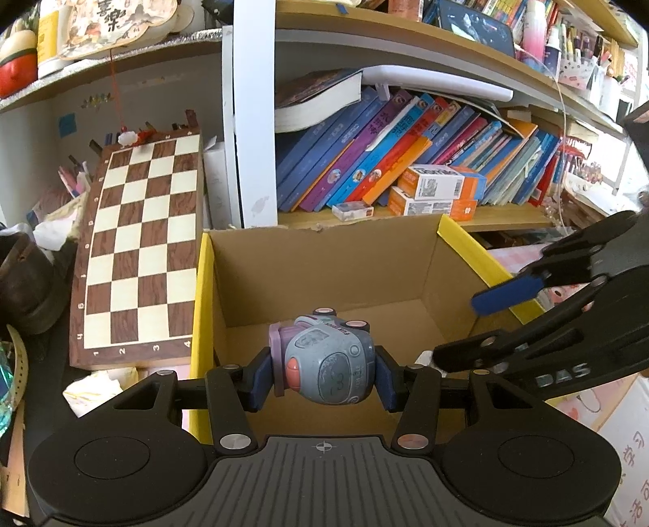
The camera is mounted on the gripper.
(1) Estimate the distance from the camera to the point at [166, 155].
Solution: ~12.1 inches.
(2) The point at [467, 279] and the point at [413, 430]: which is further from the camera?
Solution: The point at [467, 279].
(3) Depth ordering question: the point at [503, 187] in front of the point at [314, 260] relative to the camera? (Y/N)
Solution: N.
(4) How far from the point at [314, 260] is the point at [435, 306]?
Solution: ~6.0 inches.
(5) What distance separates the point at [435, 306] from the camera?
Solution: ~13.1 inches.
(6) How far does the point at [238, 214] lie from the point of view of this shot?
Solution: ~13.2 inches.
(7) Roughly how far is the point at [467, 279] from the point at [166, 155] in the actual scene?
Solution: ~14.3 inches.
